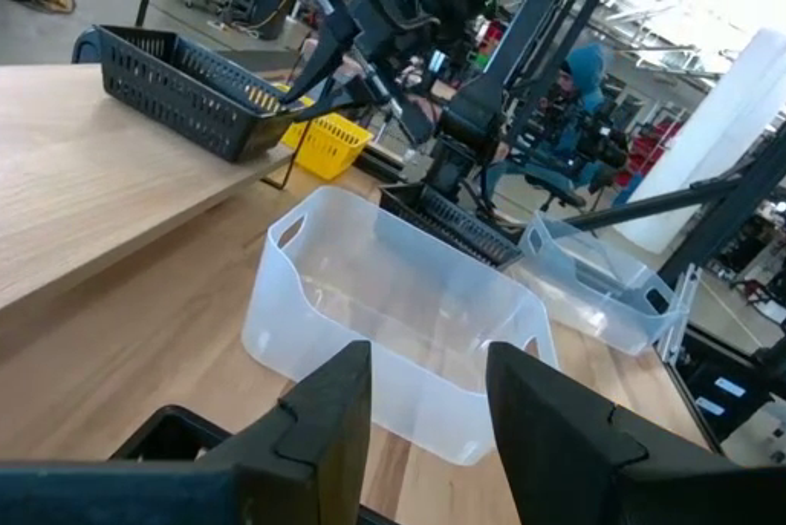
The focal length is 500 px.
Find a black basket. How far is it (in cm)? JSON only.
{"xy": [442, 221], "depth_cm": 63.0}
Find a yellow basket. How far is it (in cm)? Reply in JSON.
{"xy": [337, 140], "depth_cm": 62.4}
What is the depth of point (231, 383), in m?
0.29
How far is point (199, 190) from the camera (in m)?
0.37
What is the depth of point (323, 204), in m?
0.38
